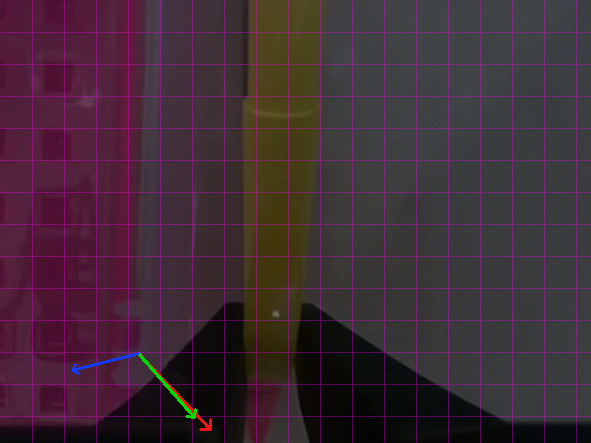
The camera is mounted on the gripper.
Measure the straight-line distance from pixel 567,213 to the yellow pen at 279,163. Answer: about 9.8 cm
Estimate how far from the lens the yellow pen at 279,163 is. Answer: about 7.2 cm
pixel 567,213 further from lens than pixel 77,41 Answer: yes
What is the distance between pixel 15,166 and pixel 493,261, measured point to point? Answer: about 12.6 cm
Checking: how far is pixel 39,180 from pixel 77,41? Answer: about 3.6 cm
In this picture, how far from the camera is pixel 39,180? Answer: about 11.7 cm
